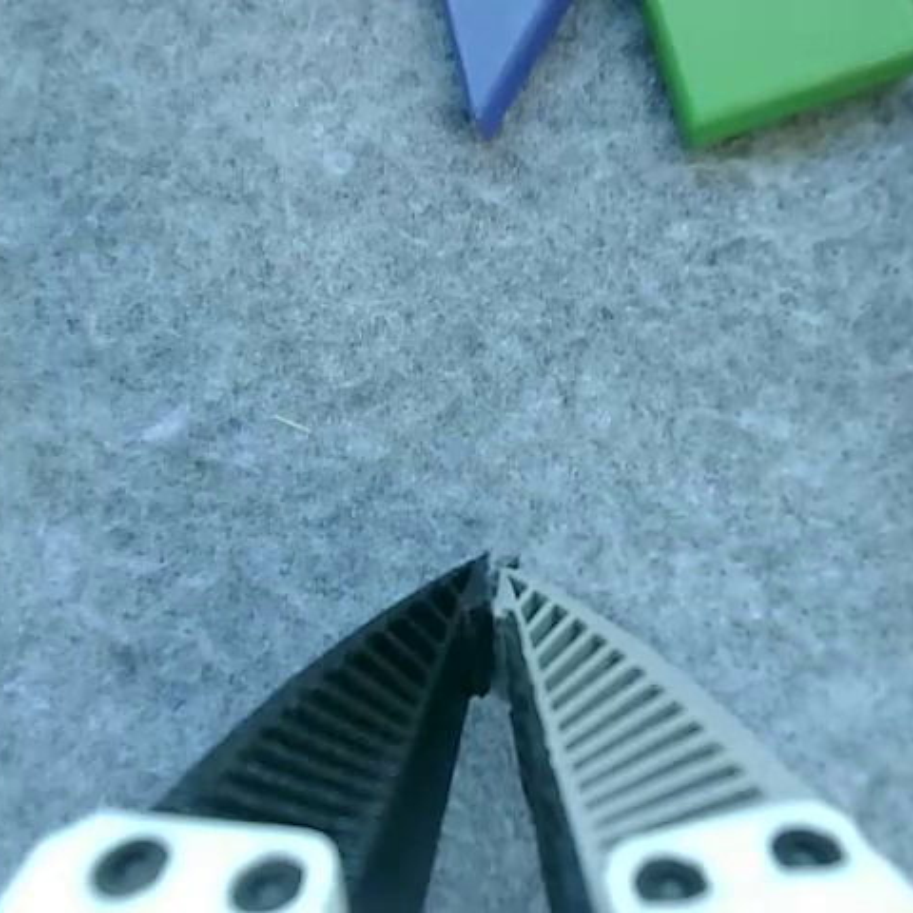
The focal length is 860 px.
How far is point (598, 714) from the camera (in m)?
0.094
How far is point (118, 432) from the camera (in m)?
0.142
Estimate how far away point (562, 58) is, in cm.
13.6
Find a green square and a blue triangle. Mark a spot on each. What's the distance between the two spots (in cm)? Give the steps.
Green square: at (746, 65), depth ≈ 12.3 cm
Blue triangle: at (503, 37), depth ≈ 13.0 cm
Offset across the image ≈ 3.6 cm
Depth offset = 13.0 − 12.3 = 0.7 cm
Straight-line distance = √(offset across the image² + depth offset²) = √(3.6² + 0.7²) = 3.7 cm
